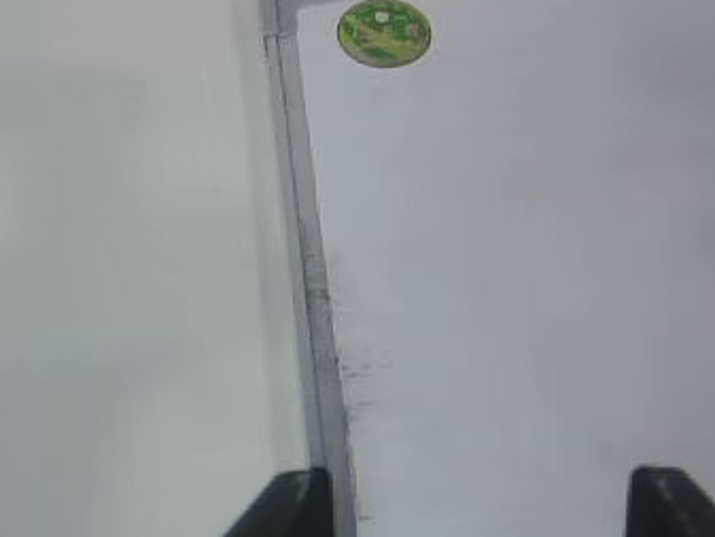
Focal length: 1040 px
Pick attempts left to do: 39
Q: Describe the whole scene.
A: Two plain, pale surfaces are separated by a long grey strip that runs from the top of the view to the bottom, with some dark scuffs along it. A small oval with a colourful pattern sits near the top, and the dark tips of a gripper show at the bottom edge.
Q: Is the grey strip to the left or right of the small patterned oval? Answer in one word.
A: Left
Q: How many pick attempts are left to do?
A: 39 pick attempts
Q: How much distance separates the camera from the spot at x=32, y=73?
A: About 57.7 cm.
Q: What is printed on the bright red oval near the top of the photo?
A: The oval is mostly green, not red.
